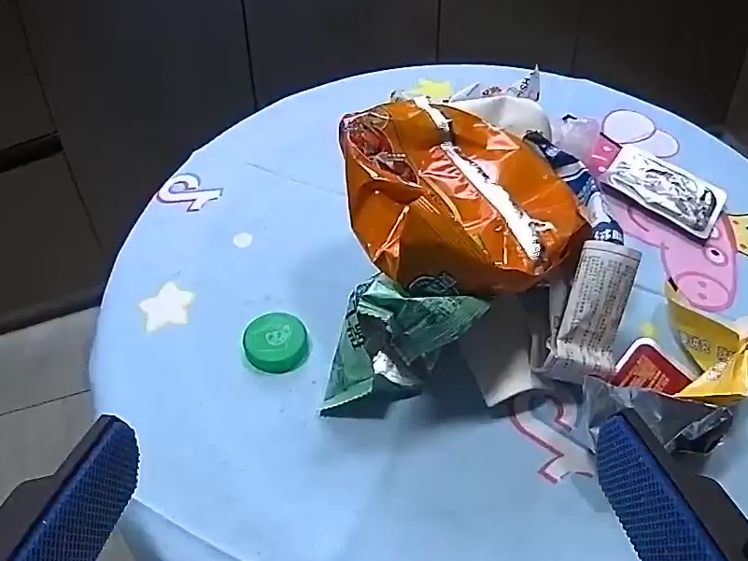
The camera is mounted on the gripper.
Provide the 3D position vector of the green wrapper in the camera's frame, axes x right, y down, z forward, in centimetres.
(1.1, 3.2, 25.1)
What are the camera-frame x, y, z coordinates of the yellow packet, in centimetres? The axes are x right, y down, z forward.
(19.2, 4.4, 26.9)
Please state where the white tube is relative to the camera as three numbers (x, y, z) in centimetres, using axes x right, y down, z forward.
(11.2, 2.3, 27.6)
